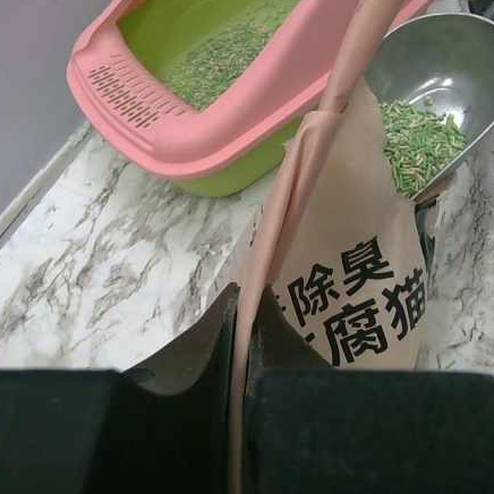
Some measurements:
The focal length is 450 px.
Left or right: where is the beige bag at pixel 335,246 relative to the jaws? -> right
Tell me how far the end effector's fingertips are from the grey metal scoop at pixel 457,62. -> 18.6 centimetres
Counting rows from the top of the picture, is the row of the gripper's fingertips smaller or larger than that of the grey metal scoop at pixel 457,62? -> larger
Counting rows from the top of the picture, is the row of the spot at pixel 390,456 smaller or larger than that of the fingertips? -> larger
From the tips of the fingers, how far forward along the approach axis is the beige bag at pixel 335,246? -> 2.8 centimetres
